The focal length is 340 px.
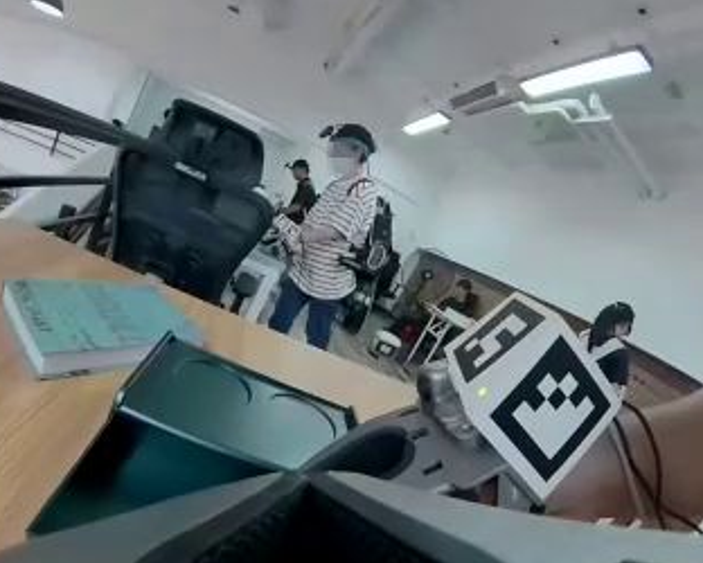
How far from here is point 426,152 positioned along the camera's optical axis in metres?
6.001

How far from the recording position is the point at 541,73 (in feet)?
7.826

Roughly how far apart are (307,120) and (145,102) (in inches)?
109.67

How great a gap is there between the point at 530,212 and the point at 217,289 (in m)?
4.336

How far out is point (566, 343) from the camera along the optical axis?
0.148m

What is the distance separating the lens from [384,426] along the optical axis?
0.716 ft

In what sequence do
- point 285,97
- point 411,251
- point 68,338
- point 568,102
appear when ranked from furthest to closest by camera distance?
1. point 411,251
2. point 285,97
3. point 568,102
4. point 68,338

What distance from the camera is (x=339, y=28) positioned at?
4159mm

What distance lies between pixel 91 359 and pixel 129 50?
21.299 ft

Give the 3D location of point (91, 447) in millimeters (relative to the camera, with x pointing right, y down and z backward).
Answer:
(-172, 111, -172)

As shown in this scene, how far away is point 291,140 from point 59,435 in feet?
19.614

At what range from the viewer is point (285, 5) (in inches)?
159.84

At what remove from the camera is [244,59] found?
15.946 ft

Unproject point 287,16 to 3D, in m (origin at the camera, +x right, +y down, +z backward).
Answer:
(-0.810, -3.929, -4.321)

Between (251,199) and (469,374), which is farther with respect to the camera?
(251,199)

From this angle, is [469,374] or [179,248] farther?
[179,248]

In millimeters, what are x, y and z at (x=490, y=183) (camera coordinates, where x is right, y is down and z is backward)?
(2191, -1545, -5246)

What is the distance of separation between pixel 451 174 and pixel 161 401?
21.801 ft

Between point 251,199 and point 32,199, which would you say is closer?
point 251,199

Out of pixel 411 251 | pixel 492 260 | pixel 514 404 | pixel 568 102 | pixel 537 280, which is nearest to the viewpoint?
pixel 514 404

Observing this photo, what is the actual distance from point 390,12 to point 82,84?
496.9 cm

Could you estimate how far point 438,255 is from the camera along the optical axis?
18.359 ft

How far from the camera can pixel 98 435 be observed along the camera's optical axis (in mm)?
183
